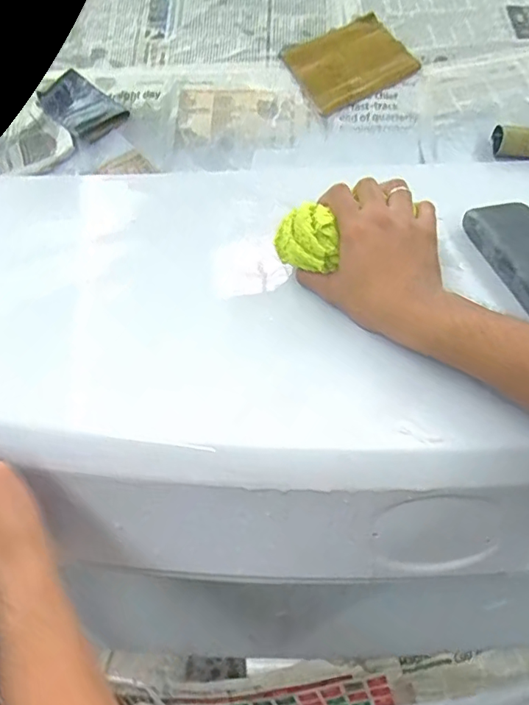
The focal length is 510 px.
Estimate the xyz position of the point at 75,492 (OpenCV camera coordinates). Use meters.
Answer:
(-0.141, 0.105, 0.379)

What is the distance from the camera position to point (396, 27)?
0.64 m

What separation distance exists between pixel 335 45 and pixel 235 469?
0.54m

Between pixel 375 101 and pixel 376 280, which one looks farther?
pixel 375 101

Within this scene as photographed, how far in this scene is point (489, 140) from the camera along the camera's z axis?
0.59m

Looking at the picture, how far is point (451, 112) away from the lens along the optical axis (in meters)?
0.61

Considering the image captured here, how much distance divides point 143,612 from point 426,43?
0.72 m

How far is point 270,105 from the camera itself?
60.4 centimetres

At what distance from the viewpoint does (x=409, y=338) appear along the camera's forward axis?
38.9 centimetres

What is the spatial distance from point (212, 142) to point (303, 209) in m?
0.23

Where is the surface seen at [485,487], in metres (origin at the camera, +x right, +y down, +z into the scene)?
(0.151, 0.093, 0.359)

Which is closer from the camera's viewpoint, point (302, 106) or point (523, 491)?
point (523, 491)

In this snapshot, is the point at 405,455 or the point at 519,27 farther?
the point at 519,27

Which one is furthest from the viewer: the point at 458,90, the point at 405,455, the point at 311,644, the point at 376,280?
the point at 458,90

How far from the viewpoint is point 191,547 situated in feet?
1.32

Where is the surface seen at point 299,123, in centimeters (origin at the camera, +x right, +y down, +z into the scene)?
(4.1, -26.7, 59.6)

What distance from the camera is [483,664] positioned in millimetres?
650

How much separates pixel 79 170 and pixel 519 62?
0.55 m

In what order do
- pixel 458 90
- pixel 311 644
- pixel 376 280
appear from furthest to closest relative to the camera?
pixel 458 90
pixel 311 644
pixel 376 280

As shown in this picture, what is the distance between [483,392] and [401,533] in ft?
0.40

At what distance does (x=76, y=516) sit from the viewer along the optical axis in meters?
0.39

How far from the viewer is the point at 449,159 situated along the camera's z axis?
0.59m

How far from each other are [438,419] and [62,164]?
497 mm
